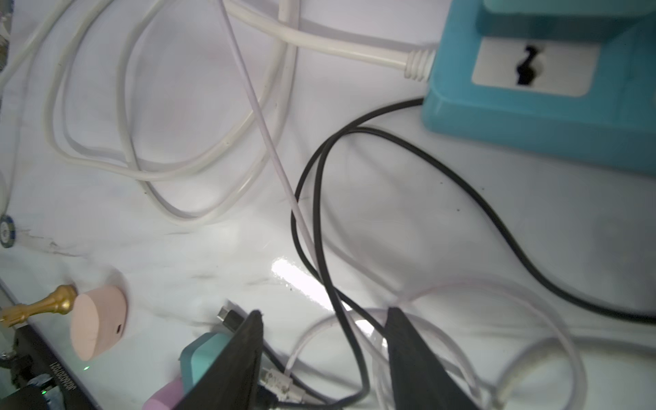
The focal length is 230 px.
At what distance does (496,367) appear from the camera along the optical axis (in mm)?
114

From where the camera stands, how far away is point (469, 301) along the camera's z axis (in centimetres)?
11.7

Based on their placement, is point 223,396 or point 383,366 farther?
point 383,366

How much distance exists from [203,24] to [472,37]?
179mm

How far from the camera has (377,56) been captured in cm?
12.4

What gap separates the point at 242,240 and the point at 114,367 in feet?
0.681

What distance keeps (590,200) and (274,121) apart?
0.163 meters

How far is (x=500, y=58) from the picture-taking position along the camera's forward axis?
0.270 feet

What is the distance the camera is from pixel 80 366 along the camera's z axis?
0.823 ft

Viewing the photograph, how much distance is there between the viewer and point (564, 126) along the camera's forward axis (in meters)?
0.078

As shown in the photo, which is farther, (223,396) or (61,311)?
(61,311)

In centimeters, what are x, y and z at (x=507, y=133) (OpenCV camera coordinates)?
(7.1, -2.3, 8.7)

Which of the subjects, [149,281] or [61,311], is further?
[61,311]

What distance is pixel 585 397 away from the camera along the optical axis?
0.334 ft

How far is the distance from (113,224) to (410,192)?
0.878 ft

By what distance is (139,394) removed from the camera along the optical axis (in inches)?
8.49

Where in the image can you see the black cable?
(317,213)

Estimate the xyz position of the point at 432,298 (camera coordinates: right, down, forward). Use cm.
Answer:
(6.1, 5.1, 12.3)
